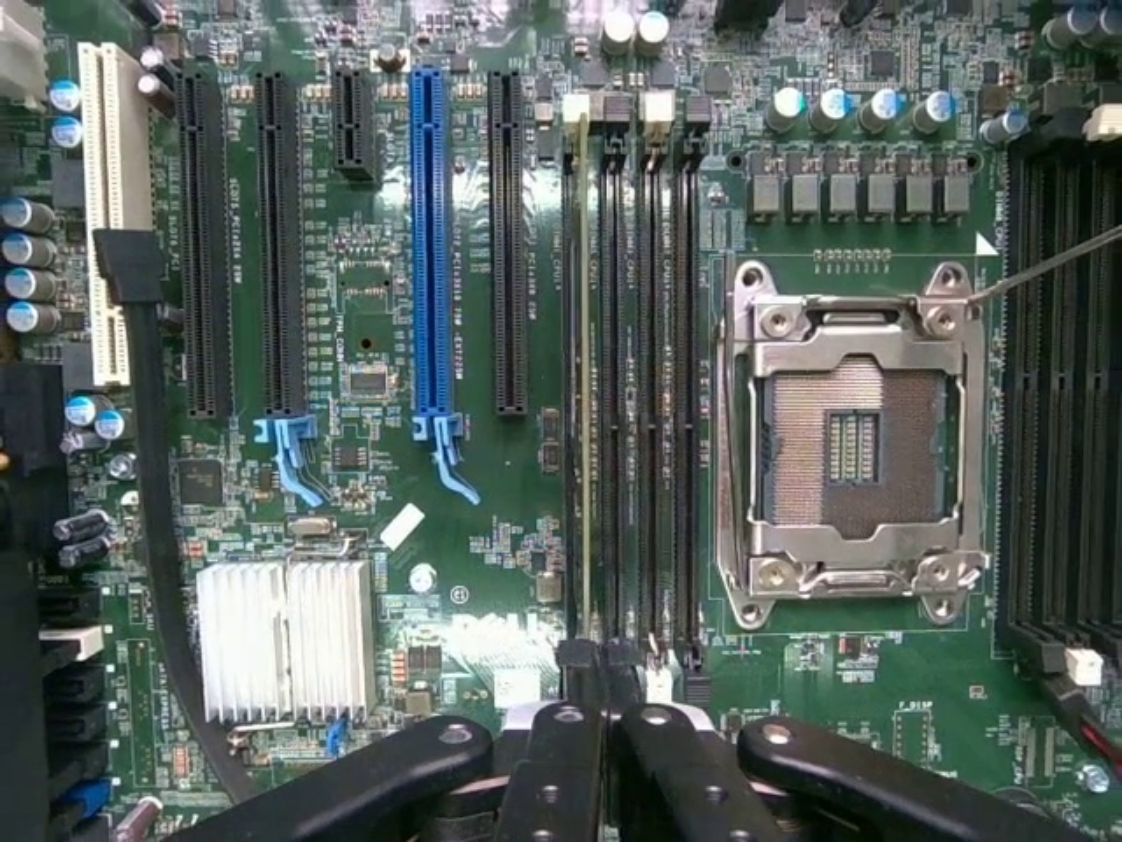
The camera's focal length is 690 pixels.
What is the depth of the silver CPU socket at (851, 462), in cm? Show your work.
Physical size ≈ 8.3 cm
Edge pixels: (849, 299), (853, 597)
Size in the image = √((853 − 849)² + (597 − 299)²) = 298 px
Distance = focal length × physical size / size in the image = 690 × 8.3 / 298 = 19.2 cm
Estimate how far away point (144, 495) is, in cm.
18.1
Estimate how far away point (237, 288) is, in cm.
18.8
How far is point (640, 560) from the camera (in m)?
0.192
